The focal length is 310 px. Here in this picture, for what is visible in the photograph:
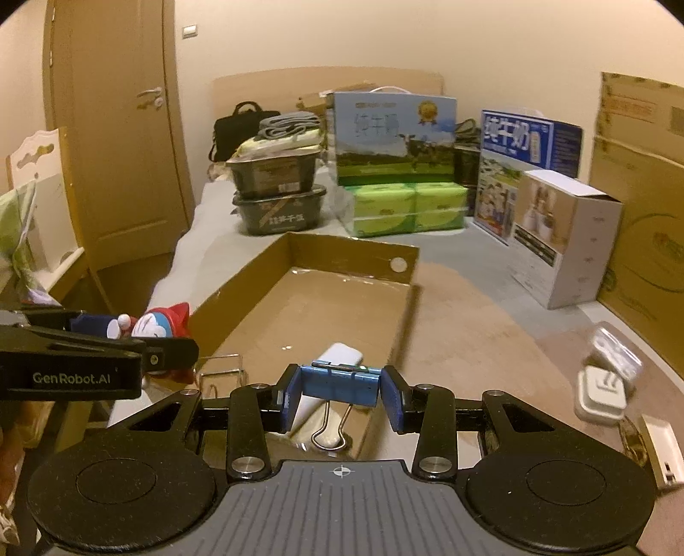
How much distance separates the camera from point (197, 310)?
32.1 centimetres

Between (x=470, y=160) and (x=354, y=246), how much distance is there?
0.423m

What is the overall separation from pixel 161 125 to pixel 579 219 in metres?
1.846

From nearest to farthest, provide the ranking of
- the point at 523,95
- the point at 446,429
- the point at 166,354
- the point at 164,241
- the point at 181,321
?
the point at 446,429 → the point at 166,354 → the point at 181,321 → the point at 523,95 → the point at 164,241

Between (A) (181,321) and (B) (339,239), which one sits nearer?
(A) (181,321)

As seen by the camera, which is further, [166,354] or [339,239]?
[339,239]

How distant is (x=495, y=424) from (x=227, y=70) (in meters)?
1.843

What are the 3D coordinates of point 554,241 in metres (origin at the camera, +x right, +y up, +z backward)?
(0.303, 0.077, -0.375)

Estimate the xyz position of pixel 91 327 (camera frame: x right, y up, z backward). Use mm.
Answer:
(-172, -22, -169)

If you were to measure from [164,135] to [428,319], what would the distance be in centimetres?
172.3

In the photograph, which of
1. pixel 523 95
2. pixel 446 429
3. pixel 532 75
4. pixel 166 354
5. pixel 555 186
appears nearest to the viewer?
pixel 446 429

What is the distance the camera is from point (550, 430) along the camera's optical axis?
0.063 m

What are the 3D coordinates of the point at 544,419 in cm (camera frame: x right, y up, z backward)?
(5.4, -3.3, -6.7)

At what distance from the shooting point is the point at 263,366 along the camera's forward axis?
34.0 cm

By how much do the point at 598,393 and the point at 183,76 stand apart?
1.963 m

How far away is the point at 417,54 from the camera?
1439 mm

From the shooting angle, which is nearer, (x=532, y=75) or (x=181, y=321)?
(x=181, y=321)

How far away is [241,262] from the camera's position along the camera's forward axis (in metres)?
0.566

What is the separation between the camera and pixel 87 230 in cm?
151.2

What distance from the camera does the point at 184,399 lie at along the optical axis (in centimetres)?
8.3

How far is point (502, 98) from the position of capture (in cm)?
119.5

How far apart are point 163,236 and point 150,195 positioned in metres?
0.275

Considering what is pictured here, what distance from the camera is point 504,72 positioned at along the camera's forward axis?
1.105 m
